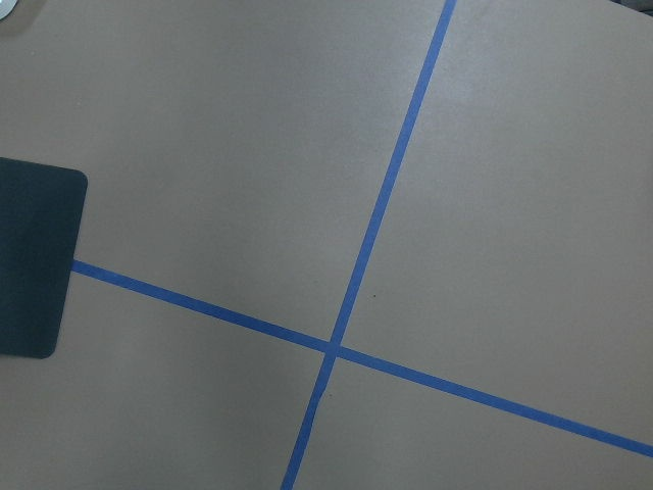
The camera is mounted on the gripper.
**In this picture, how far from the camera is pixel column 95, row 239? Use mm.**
410 millimetres from the camera.

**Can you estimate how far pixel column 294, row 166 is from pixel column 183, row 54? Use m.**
About 0.142 metres apart.

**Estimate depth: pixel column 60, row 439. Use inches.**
Estimated at 15.7 inches.

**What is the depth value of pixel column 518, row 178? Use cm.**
44.0 centimetres.

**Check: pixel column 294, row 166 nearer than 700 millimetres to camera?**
yes

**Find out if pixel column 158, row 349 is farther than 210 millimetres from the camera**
yes

